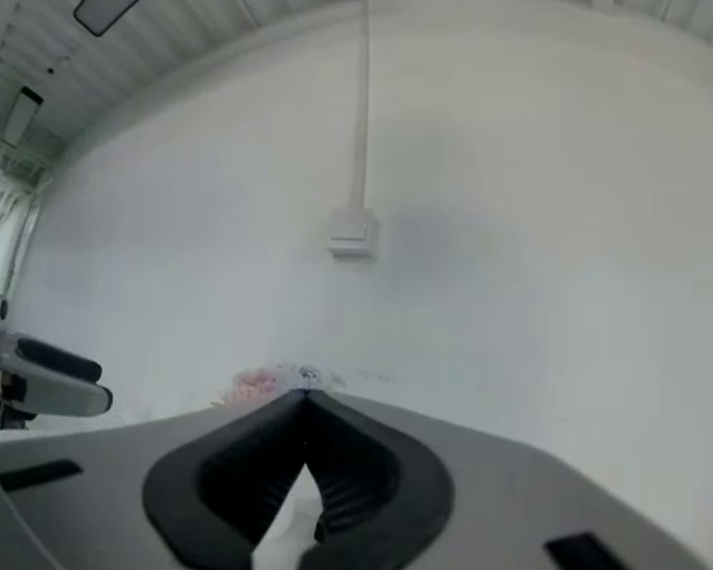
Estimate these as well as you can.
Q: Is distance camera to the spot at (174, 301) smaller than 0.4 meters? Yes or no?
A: No.
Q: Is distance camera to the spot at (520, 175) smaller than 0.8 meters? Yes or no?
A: Yes.
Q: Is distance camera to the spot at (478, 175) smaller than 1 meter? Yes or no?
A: Yes.
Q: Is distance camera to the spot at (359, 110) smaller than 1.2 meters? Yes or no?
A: Yes.
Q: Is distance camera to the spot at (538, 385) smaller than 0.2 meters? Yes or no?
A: No.
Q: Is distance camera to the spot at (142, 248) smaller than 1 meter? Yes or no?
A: Yes.
